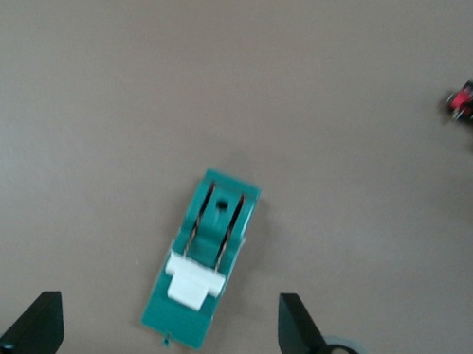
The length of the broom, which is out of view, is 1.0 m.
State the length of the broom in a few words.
1.0 m
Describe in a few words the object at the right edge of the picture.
A small red and black object
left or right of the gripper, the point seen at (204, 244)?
right
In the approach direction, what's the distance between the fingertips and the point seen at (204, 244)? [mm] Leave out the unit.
85
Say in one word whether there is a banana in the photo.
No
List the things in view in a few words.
Teal and white device, small red and black object, gripper fingers, plain surface
